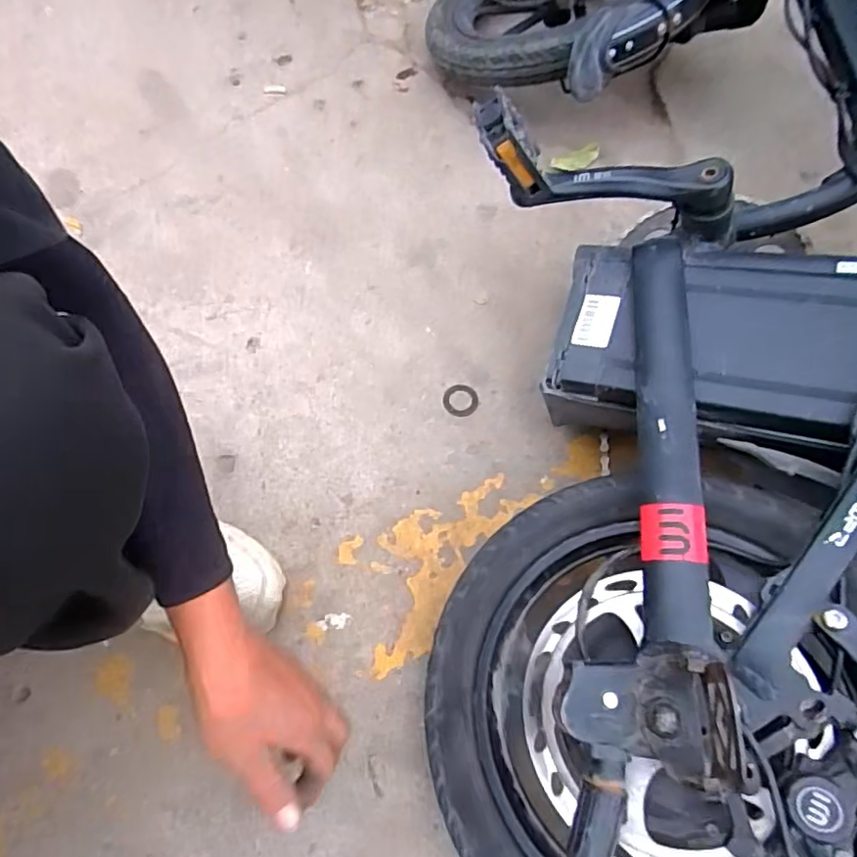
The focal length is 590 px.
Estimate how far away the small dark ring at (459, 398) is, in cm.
63.1
